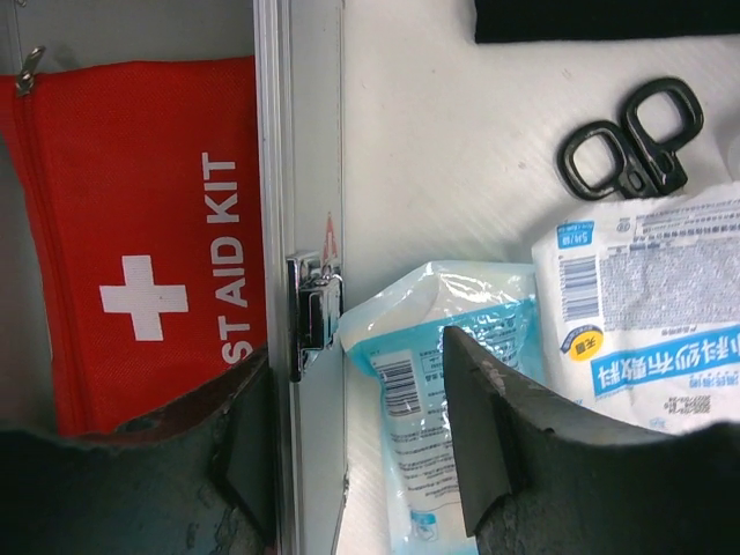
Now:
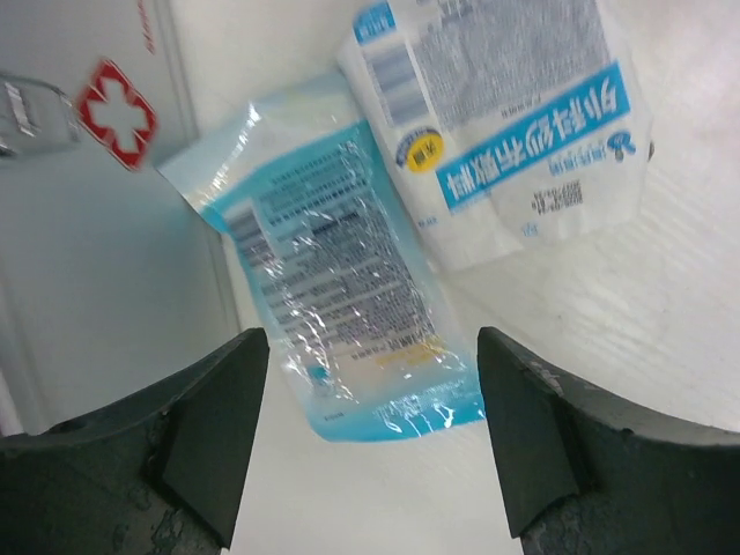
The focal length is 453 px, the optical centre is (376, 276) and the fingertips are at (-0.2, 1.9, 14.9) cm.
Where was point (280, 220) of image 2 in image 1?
[436, 377]
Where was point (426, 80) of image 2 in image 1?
[602, 287]
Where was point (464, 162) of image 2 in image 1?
[616, 360]
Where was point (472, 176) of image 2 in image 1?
[619, 371]
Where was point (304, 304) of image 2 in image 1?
[433, 455]
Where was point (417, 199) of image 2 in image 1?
[571, 382]
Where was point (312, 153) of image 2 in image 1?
[476, 320]
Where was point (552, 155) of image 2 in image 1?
[694, 372]
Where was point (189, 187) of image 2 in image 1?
[347, 331]
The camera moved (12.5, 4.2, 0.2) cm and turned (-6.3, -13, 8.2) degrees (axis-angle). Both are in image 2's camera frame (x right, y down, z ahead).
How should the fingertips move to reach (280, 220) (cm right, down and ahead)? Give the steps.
In image 1: (436, 377)
Lens distortion: small
With the camera's turn undone = (436, 377) rotated by (6.3, 13, -8.2) degrees = (555, 313)
Parallax in x = 555 - 280 = 275 px
Pixels from centre = 555 - 376 = 179 px
Depth = (focal length * move right - pixels from centre * move ahead) / parallax = (453 * 12.5 - 179 * 0.2) / 275 = (5662.5 - 35.8) / 275 = 5626.7 / 275 = 20.5 cm
Right of the camera = (x - centre x) * depth / focal length = (280 - 376) * 20.5 / 453 = -4.3 cm
Down from the camera = (y - centre y) * depth / focal length = (220 - 276) * 20.5 / 453 = -2.5 cm
Offset = (right, down, depth) - fingertips = (-4.3, -2.5, 20.5) - (-0.2, 1.9, 14.9) = (-4.1, -4.4, 5.6) cm
Between the fingers? no
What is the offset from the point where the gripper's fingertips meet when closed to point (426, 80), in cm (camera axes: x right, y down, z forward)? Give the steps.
In image 1: (602, 287)
Lens distortion: small
With the camera's turn undone = (602, 287) rotated by (6.3, 13, -8.2) degrees = (747, 189)
Parallax in x = 747 - 426 = 321 px
Pixels from centre = 747 - 376 = 371 px
Depth = (focal length * move right - pixels from centre * move ahead) / parallax = (453 * 12.5 - 371 * 0.2) / 321 = (5662.5 - 74.2) / 321 = 5588.3 / 321 = 17.4 cm
Right of the camera = (x - centre x) * depth / focal length = (426 - 376) * 17.4 / 453 = 1.9 cm
Down from the camera = (y - centre y) * depth / focal length = (80 - 276) * 17.4 / 453 = -7.5 cm
Offset = (right, down, depth) - fingertips = (1.9, -7.5, 17.4) - (-0.2, 1.9, 14.9) = (2.1, -9.4, 2.5) cm
Between the fingers? no
